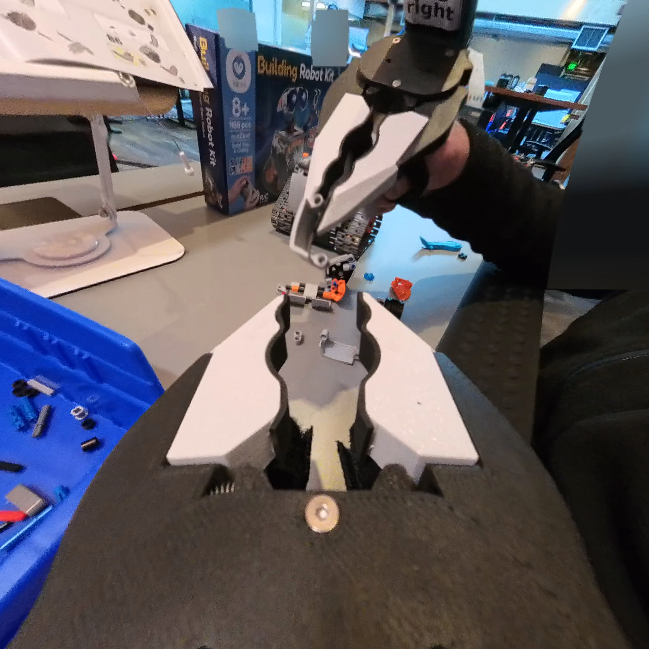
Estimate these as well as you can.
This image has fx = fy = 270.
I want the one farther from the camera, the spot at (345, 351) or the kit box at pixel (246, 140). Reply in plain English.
My answer is the kit box at pixel (246, 140).
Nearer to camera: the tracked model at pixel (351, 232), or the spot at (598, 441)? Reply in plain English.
Looks like the spot at (598, 441).
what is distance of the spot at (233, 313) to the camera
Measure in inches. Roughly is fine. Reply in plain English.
12 in from the camera.
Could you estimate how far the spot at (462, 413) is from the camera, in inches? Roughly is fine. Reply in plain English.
The camera is 3 in from the spot at (462, 413).
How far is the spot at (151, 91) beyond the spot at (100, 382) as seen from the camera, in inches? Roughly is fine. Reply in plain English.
I'd say 5 in.
